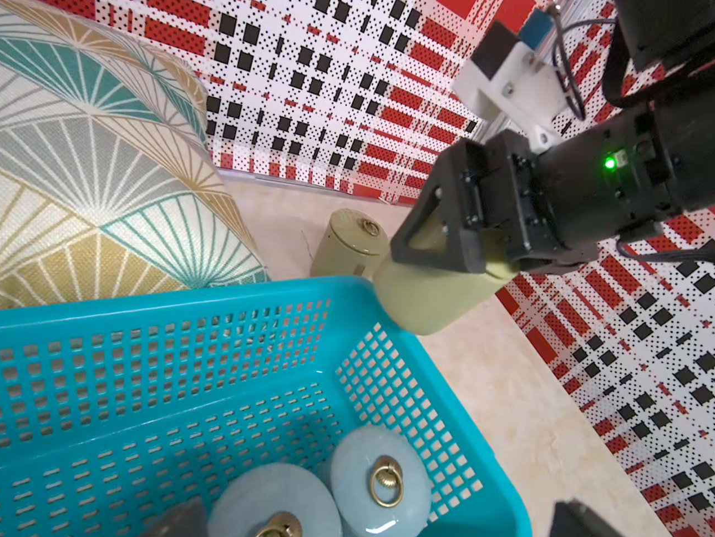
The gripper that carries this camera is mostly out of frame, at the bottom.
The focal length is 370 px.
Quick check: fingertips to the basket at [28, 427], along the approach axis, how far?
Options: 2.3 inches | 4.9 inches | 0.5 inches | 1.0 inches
4.9 inches
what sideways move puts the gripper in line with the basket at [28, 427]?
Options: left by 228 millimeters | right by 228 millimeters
left by 228 millimeters
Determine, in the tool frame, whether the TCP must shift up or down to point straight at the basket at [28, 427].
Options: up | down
down
